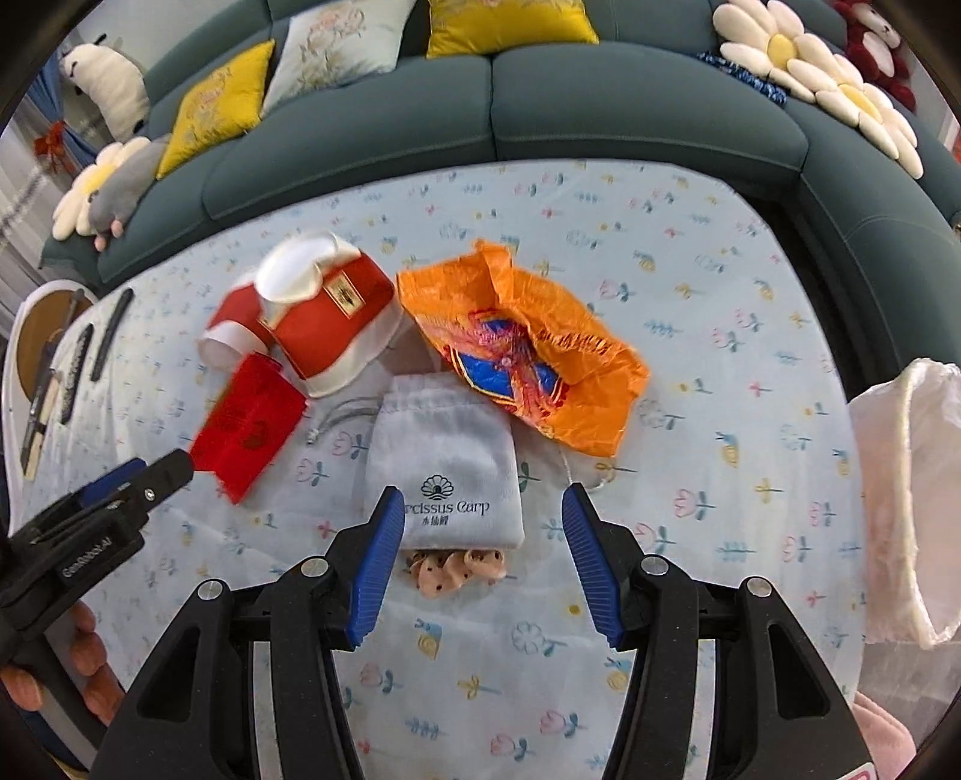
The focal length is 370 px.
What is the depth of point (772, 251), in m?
0.222
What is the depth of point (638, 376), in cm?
18.3
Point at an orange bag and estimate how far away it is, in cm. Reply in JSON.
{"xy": [529, 354], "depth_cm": 20.4}
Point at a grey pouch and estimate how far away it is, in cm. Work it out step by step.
Pixel: (444, 450)
Edge pixels: (366, 461), (517, 460)
Size in the image = √((517 - 366)² + (461 - 460)²) = 151 px
True size ≈ 7.5 cm
Depth = focal length · true size / size in the image = 370 · 7.5 / 151 = 18.4 cm
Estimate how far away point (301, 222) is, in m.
0.313
